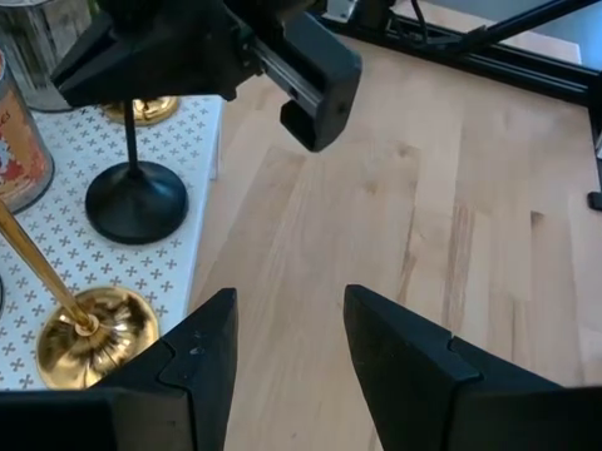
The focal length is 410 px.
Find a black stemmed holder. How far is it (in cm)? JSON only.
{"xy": [137, 199], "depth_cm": 26.0}
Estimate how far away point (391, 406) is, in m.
0.079
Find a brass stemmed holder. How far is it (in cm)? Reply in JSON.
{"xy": [97, 332], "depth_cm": 21.5}
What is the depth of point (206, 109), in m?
0.343
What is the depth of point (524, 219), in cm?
49.5
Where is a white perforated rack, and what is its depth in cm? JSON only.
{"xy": [184, 142], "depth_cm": 32.2}
